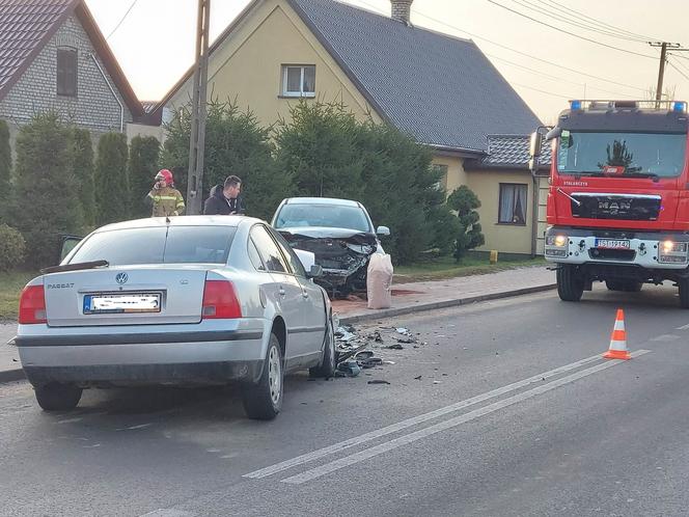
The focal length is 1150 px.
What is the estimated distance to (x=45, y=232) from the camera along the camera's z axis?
65.5 ft

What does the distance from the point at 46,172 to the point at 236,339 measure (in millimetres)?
13080

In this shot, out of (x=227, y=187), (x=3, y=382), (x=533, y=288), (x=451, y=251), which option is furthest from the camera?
(x=451, y=251)

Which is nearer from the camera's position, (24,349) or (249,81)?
(24,349)

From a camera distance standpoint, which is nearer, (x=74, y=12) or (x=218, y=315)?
(x=218, y=315)

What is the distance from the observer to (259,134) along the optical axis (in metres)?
22.4

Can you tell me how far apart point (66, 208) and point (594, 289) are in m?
11.1

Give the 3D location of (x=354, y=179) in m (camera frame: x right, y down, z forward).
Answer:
(0.22, -1.74, 25.22)

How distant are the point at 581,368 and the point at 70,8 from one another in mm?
25585

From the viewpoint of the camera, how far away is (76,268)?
842 centimetres

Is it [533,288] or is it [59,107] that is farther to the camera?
[59,107]

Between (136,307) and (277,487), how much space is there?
2.01 meters

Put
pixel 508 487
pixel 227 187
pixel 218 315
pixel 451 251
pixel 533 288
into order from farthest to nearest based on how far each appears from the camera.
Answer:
pixel 451 251, pixel 533 288, pixel 227 187, pixel 218 315, pixel 508 487

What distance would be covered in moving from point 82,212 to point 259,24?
652 inches

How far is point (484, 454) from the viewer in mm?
7719

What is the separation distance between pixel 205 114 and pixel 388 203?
289 inches

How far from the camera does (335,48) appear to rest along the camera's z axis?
35.0m

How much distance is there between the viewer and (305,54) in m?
35.4

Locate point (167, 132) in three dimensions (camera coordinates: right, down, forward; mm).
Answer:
(-3430, -2445, 22312)

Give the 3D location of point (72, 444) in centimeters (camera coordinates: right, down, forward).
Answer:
(-184, 126, 777)

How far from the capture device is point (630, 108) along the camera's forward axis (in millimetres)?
19422

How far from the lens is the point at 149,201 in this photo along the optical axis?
18.1 meters

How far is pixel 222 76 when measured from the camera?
37.2 meters
